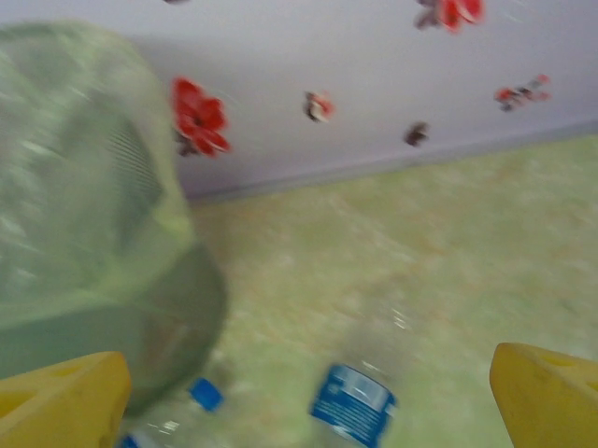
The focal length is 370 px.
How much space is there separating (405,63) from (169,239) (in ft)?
1.100

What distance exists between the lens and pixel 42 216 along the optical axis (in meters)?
0.169

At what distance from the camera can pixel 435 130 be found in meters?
0.502

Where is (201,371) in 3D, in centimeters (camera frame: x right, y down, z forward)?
(-10.5, 15.4, 38.0)

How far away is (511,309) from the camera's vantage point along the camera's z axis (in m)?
0.362

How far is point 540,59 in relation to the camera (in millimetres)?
432

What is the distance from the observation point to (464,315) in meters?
0.367

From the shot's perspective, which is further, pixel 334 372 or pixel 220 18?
pixel 220 18

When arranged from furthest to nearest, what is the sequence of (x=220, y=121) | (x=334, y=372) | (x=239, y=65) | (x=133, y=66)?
1. (x=220, y=121)
2. (x=239, y=65)
3. (x=334, y=372)
4. (x=133, y=66)

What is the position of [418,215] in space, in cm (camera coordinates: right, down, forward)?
(14.4, -1.2, 45.1)

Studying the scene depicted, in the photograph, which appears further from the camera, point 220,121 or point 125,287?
point 220,121

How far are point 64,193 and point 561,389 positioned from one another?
20.1cm

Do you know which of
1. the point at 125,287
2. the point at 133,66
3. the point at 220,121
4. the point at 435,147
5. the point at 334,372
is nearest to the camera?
the point at 133,66

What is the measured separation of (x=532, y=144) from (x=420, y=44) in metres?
0.217

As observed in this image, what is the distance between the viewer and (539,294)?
366 millimetres

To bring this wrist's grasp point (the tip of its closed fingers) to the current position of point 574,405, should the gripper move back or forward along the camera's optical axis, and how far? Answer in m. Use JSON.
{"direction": "back", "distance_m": 0.027}

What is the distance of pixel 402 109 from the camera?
1.550ft

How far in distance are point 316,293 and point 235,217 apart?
6.53 inches

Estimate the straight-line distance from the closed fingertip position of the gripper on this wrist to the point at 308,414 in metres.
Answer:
0.283

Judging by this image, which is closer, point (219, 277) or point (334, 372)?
point (334, 372)

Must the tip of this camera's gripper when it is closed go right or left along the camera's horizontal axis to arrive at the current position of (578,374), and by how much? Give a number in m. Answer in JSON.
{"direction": "right", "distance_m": 0.053}

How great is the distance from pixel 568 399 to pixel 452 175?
44.8 centimetres

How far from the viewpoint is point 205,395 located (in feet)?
1.083

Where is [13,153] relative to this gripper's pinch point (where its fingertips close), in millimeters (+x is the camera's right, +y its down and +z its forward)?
(-128, -68, 65)

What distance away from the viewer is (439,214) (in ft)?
1.463

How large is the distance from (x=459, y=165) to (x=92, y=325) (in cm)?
45.4

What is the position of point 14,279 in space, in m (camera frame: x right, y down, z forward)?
(-0.135, 0.026, 0.169)
